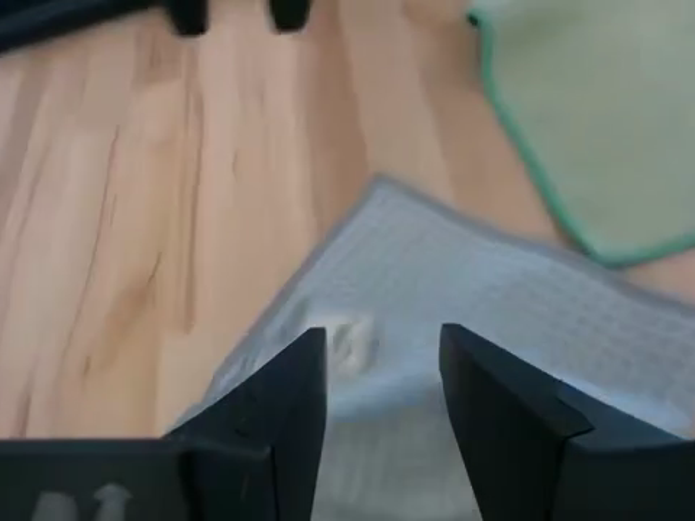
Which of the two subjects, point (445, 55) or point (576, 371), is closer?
point (576, 371)

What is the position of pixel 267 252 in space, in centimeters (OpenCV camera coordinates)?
(-4.6, -0.5, 26.8)

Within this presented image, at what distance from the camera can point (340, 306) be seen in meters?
0.242

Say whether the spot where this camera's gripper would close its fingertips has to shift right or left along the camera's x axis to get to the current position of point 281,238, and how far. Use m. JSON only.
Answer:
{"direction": "left", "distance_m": 0.046}

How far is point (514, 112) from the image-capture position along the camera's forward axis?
0.277 metres

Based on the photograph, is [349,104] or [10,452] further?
[349,104]

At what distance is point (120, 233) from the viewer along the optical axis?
0.299 meters

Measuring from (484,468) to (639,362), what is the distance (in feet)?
0.515

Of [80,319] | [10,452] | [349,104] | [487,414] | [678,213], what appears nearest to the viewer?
[10,452]

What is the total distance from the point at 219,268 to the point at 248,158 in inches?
3.18

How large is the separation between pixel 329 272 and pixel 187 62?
232 millimetres

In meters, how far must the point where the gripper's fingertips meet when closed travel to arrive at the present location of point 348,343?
0.122

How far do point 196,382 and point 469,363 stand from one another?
7.42 inches

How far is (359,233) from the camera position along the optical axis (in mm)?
260

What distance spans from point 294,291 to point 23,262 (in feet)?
0.640

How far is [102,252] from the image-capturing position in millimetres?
295

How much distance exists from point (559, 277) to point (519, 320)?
0.030 m

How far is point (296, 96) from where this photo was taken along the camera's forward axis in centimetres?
32.5

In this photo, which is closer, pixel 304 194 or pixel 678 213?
pixel 678 213

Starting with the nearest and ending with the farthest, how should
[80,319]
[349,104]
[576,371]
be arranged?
[576,371] → [80,319] → [349,104]

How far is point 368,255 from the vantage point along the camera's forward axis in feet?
0.828

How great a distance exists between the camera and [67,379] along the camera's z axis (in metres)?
0.256

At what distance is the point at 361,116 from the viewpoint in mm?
303

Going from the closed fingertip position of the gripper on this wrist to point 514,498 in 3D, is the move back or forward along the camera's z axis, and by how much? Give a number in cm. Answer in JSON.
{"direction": "back", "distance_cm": 3.9}

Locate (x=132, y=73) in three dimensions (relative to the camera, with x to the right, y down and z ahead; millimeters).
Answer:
(-176, -154, 379)

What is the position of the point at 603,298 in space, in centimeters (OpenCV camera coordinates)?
(11.8, 1.8, 21.7)

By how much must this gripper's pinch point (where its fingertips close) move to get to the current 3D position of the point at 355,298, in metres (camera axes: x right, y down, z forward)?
(-0.004, 0.000, 0.133)
